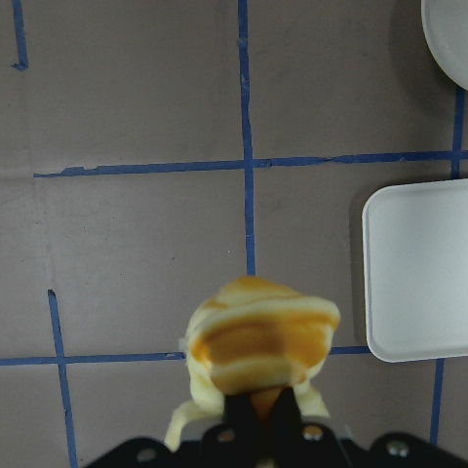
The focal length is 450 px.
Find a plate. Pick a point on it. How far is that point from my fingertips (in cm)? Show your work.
Where the fingertips would meet: at (255, 397), depth ≈ 16.0 cm
Plate: at (448, 244), depth ≈ 53.9 cm
Ahead = object depth − fingertip depth = 53.9 − 16.0 = 37.9 cm
Right of the fingertips ≈ 25.8 cm
Down from the fingertips ≈ -4.6 cm
Total distance = √(ahead² + right² + down²) = √(37.9² + 25.8² + (-4.6)²) = 46.1 cm
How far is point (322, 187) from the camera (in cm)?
52.8
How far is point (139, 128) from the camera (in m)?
0.515
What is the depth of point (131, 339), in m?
0.575
